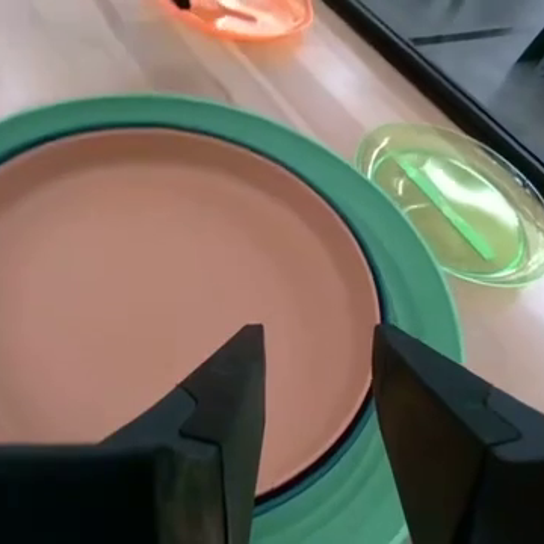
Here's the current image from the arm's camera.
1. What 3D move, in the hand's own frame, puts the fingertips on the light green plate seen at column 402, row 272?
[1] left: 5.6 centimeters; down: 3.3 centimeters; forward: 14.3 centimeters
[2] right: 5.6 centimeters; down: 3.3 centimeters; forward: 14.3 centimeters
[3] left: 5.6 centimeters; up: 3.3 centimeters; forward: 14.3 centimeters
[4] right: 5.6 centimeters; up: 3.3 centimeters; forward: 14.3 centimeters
2
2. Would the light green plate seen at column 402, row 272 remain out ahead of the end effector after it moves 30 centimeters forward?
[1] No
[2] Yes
1
